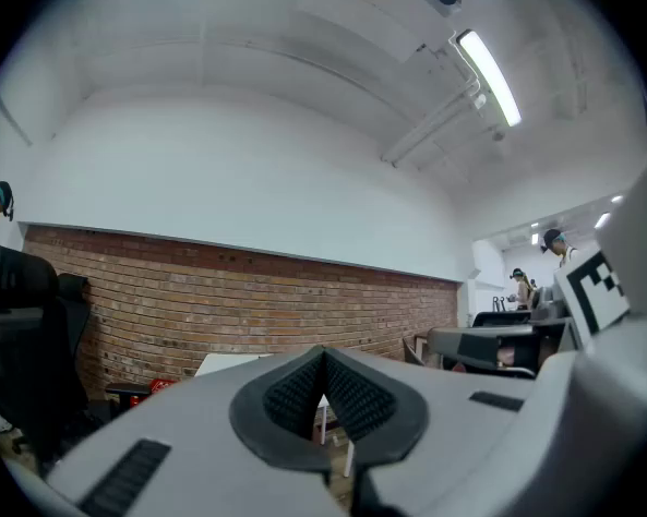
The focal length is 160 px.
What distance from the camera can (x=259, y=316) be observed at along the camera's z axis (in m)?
1.005

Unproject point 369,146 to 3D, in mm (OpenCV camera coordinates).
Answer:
(557, -1370, 1774)

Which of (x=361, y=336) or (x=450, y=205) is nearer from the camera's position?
(x=361, y=336)

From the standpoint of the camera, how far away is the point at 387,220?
1569mm

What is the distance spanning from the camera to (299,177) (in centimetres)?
121.4

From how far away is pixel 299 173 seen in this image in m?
1.222

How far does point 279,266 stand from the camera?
1.145 m

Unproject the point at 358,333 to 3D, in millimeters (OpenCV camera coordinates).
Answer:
(298, 633, 1302)

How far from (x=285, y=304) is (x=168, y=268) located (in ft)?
2.676

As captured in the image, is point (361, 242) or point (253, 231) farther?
point (361, 242)

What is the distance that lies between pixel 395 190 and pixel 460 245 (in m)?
1.799

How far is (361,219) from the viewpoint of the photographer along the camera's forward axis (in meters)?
1.403

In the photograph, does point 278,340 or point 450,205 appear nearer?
point 278,340

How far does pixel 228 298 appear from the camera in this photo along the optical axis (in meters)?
0.949

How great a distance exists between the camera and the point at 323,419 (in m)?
0.799

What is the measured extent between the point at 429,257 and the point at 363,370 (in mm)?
2128

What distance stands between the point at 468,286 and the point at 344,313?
2.449 metres

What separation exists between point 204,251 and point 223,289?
0.282 meters

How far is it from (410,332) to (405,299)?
1.238 ft

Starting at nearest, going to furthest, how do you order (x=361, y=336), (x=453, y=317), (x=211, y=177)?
(x=211, y=177)
(x=361, y=336)
(x=453, y=317)

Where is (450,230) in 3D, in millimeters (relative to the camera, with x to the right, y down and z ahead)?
(2058, -473, 2302)

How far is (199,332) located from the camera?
2.683 ft

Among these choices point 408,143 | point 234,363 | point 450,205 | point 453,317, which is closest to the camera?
point 234,363
